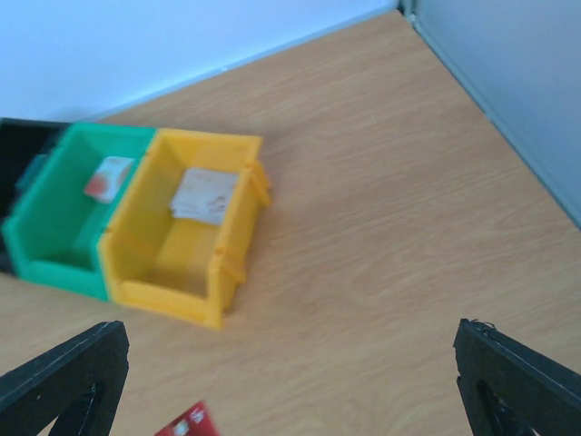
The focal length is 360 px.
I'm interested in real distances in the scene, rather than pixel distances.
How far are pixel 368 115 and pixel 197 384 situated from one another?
1.132 feet

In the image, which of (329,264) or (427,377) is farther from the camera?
(329,264)

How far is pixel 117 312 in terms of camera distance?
1.227ft

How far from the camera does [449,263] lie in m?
0.330

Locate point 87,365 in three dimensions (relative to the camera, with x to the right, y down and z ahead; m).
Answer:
(-0.044, 0.033, 0.078)

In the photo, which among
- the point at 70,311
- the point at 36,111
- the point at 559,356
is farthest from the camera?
the point at 36,111

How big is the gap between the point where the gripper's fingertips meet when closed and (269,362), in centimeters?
24.6

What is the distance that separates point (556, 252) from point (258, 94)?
384 mm

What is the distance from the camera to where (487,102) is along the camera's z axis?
0.423 meters

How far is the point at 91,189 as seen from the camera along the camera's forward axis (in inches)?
16.71

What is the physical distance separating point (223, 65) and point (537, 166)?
17.51 inches

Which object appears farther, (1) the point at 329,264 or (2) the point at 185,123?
(2) the point at 185,123

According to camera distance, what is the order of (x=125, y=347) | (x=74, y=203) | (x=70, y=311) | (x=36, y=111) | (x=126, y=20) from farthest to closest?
(x=36, y=111)
(x=126, y=20)
(x=74, y=203)
(x=70, y=311)
(x=125, y=347)

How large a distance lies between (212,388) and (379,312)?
16.5cm

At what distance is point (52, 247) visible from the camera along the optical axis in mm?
398

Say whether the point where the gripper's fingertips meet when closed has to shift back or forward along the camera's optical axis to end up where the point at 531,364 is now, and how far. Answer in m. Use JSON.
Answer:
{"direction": "back", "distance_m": 0.027}

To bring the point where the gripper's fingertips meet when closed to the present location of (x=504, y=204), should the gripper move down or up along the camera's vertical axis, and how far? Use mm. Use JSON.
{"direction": "up", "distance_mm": 44}

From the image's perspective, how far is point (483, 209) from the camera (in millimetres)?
348

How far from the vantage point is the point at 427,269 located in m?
0.332

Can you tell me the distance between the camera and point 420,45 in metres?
0.469

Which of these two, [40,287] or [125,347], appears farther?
[40,287]

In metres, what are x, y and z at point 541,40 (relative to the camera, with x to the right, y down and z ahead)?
(0.238, -0.164, 0.332)

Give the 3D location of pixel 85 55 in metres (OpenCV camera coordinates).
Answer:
(-0.276, -0.218, 0.482)

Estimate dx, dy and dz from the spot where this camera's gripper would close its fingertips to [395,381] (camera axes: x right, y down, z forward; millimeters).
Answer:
(88, 103, 199)

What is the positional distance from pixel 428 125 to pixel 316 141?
0.426 feet

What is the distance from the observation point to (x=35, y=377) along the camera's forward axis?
0.213ft

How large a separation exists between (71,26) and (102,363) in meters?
0.510
